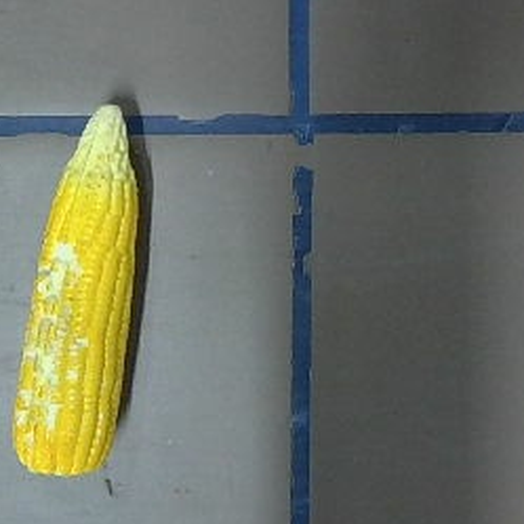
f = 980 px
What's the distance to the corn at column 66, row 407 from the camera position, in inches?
Its depth is about 18.6 inches.
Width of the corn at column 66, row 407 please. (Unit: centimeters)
roughly 4.6 centimeters
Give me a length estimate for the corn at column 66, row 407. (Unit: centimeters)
I'd say 18.1 centimeters.
